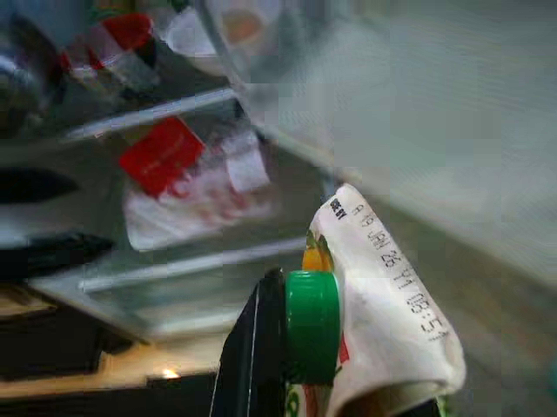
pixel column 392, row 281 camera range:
6.9 cm
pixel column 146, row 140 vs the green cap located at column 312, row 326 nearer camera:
the green cap located at column 312, row 326
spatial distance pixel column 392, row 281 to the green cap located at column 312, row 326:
2.0 cm
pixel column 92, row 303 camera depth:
61.1 cm
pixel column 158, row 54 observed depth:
41.7 cm
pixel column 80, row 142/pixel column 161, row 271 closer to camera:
pixel column 80, row 142
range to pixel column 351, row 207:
8.9 cm
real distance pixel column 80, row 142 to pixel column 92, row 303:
30.7 cm
